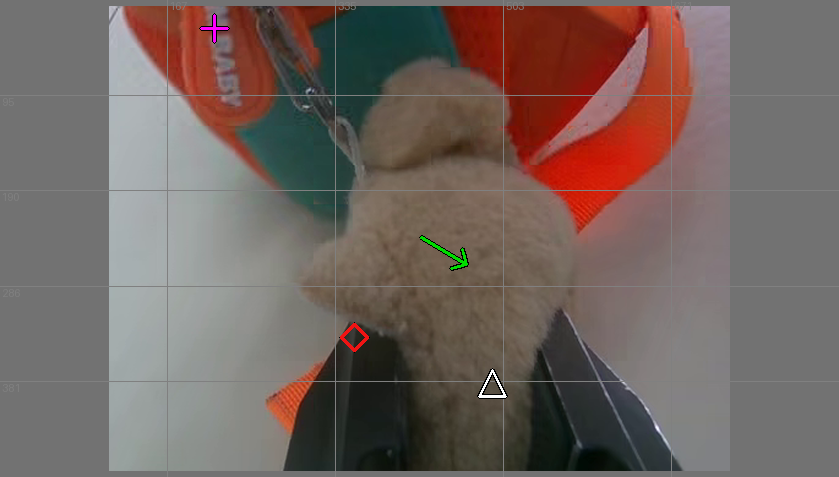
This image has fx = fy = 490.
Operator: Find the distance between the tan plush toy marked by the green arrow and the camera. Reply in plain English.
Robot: From the lens, the tan plush toy marked by the green arrow is about 7 centimeters away.
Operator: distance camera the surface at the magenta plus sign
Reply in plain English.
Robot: Along the camera's viewing axis, the surface at the magenta plus sign is 9 centimeters out.
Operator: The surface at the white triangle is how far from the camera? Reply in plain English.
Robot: Looking through the camera, the surface at the white triangle is about 6 centimeters away.
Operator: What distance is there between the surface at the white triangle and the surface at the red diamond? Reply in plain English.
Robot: distance from the surface at the white triangle to the surface at the red diamond is roughly 2 centimeters
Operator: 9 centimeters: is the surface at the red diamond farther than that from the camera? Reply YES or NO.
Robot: NO.
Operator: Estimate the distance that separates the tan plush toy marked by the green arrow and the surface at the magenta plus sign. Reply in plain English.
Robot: The straight-line distance between the tan plush toy marked by the green arrow and the surface at the magenta plus sign is 7 centimeters.
